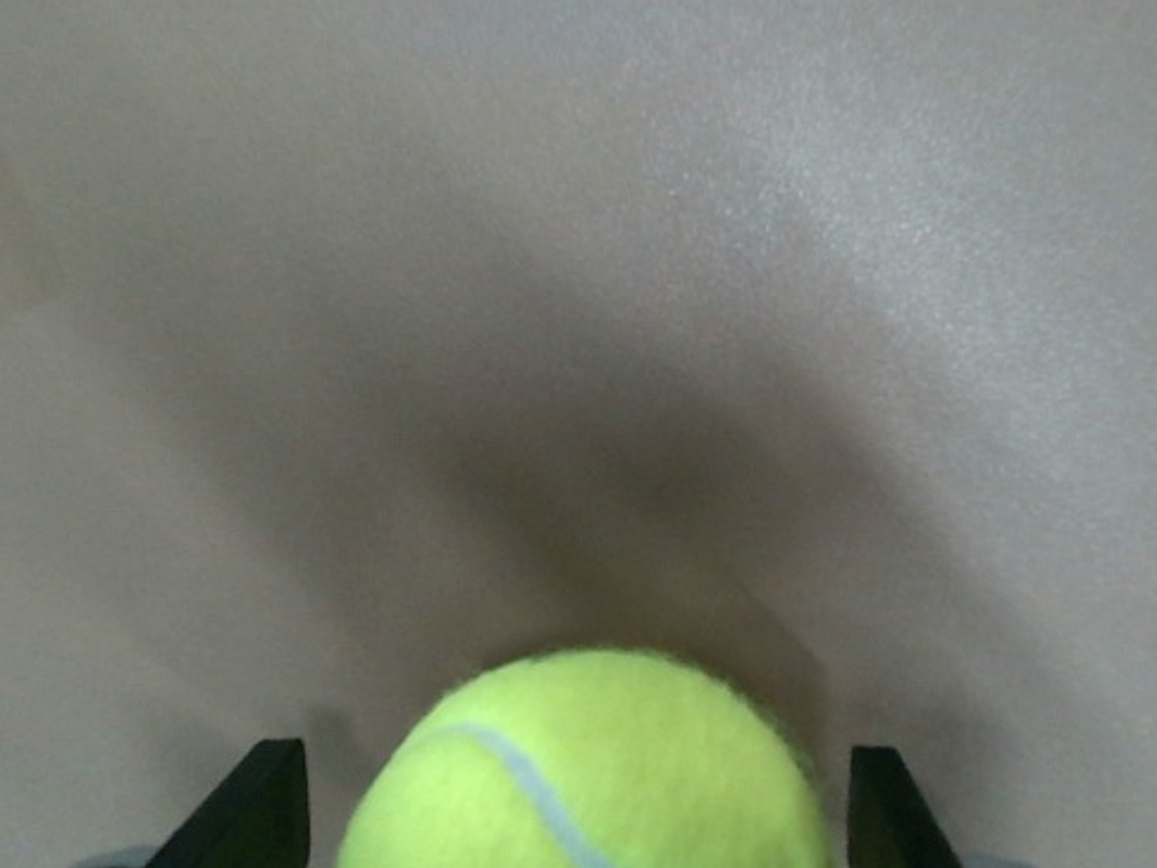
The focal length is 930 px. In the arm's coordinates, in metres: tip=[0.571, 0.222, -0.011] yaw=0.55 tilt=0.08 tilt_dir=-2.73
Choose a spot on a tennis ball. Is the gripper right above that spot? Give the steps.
Tennis ball: pixel (590, 828)
Where the gripper would land: (586, 768)
Gap right in the image ≈ 0.007 m
Gap up in the image ≈ 0.015 m, after correcting for the viewing angle (in raw pixels, the point is below the landing spot)
Image right, in the arm's axes = (cos(yaw), sin(yaw)) = (cos(0.55), sin(0.55)) = (0.853, 0.523)
Image up, in the arm's axes = (-sin(yaw), cos(yaw)) = (-0.523, 0.853)
Move = gap right × image right + gap up × image up = 0.007 × (0.853, 0.523) + 0.015 × (-0.523, 0.853) = (-0.002, 0.016) m
Goal = tip + move = (0.571, 0.222) + (-0.002, 0.016) = (0.569, 0.238) m
Distance to move = √((-0.002)² + 0.016²) = 0.016 m
Lined up (within 0.02 m)? 0.016 < 0.02, so yes
